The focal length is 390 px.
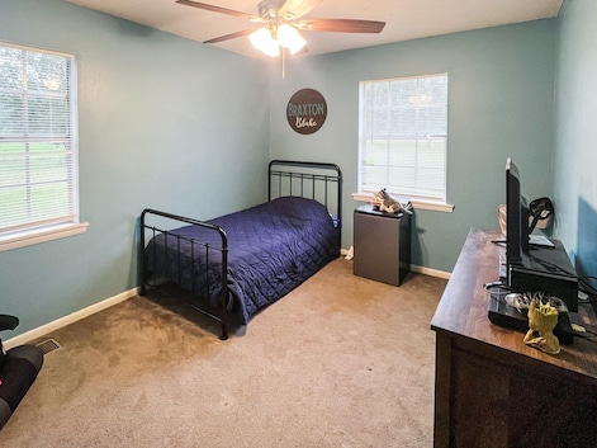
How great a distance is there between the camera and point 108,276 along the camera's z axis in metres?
3.20

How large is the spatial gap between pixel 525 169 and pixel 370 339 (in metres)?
2.08

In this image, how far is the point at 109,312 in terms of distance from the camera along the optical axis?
3.10 metres

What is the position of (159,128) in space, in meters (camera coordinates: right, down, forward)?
(-1.28, -0.87, 3.50)

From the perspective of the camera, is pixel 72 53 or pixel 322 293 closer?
pixel 72 53

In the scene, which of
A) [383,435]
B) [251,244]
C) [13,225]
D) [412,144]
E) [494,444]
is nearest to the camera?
[494,444]

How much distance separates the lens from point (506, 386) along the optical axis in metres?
1.35

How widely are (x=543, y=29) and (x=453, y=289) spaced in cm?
274

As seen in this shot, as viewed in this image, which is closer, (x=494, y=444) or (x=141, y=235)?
(x=494, y=444)

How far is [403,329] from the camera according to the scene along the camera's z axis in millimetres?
3019

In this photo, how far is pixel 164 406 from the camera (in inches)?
80.8

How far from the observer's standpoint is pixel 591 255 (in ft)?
6.32

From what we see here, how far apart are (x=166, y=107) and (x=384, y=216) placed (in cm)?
229

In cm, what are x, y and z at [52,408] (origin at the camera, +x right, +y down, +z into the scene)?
(-130, 97, 198)

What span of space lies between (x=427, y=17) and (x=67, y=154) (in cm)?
303

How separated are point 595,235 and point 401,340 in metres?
1.37

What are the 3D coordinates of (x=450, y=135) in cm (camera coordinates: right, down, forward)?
(143, -84, 390)

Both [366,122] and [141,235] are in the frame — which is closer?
[141,235]

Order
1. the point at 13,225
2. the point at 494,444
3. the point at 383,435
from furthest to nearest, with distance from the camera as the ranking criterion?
the point at 13,225
the point at 383,435
the point at 494,444

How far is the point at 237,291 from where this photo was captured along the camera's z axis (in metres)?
2.80

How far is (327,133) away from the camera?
15.0 ft

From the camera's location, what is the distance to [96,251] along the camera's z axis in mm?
3082

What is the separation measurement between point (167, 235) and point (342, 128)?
2297 mm
